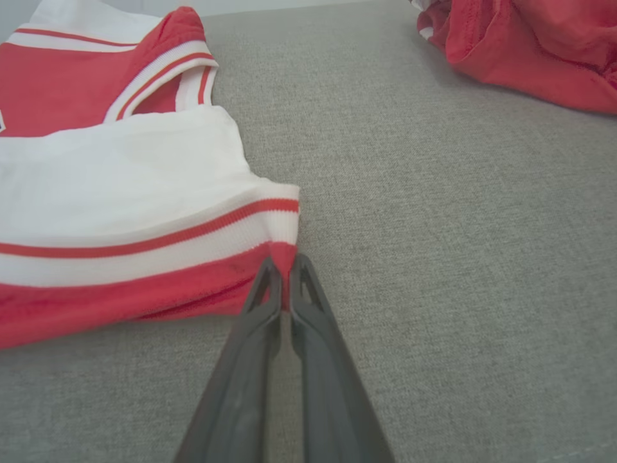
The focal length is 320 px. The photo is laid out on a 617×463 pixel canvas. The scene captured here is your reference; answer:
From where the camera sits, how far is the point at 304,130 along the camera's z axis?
0.182 metres

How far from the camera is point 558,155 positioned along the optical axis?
172mm

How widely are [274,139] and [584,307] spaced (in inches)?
6.31

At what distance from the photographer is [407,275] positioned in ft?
0.421

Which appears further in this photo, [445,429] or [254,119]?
[254,119]

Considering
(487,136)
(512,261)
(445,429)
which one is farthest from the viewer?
(487,136)

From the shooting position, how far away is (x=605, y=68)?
0.194 m

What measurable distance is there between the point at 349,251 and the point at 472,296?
0.051m

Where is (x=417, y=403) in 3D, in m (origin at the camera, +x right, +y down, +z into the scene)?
(0.036, 0.056, 0.100)

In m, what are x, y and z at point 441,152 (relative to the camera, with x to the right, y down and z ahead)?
(0.070, -0.041, 0.171)

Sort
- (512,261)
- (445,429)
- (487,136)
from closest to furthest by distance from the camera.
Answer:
(445,429) < (512,261) < (487,136)

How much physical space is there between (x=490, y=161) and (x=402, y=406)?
0.433 feet

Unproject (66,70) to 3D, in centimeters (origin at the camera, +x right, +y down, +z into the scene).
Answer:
(-16.9, -11.3, 21.8)

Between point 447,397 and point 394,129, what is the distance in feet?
0.452

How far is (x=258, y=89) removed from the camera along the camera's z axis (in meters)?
0.211

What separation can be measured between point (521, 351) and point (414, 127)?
12.6cm

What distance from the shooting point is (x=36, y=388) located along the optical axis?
0.100 metres

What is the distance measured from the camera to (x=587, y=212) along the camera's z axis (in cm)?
14.9

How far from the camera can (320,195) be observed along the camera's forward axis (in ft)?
0.501

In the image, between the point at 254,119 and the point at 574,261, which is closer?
the point at 574,261

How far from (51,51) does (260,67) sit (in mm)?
157

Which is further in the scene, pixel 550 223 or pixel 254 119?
pixel 254 119

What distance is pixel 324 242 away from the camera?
13.6 centimetres
